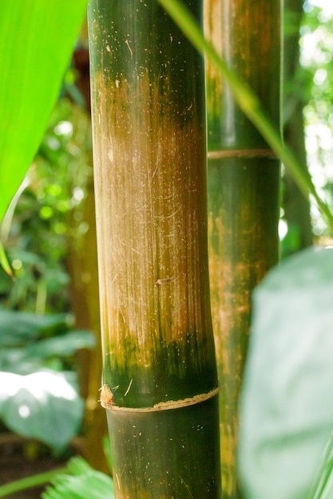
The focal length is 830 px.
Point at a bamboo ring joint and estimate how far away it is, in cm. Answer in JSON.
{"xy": [157, 406], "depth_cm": 72.9}
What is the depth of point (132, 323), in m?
0.73
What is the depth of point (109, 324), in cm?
74.7
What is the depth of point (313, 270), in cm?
52.3
